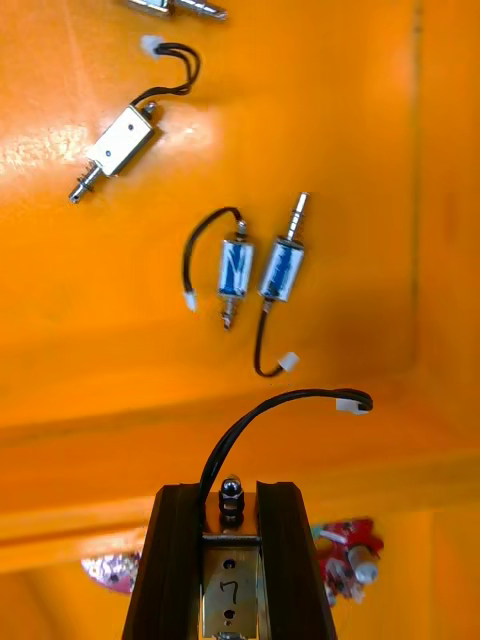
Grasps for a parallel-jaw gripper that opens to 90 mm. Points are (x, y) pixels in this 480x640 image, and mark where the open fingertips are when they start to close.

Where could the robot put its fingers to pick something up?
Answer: [[92, 114], [156, 172]]

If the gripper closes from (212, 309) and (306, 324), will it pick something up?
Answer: No

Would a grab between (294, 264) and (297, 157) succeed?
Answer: No

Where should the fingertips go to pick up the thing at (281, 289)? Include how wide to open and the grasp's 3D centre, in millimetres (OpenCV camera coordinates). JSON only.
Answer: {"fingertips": [[260, 221], [319, 234]], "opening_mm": 31, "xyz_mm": [30, -41, 197]}

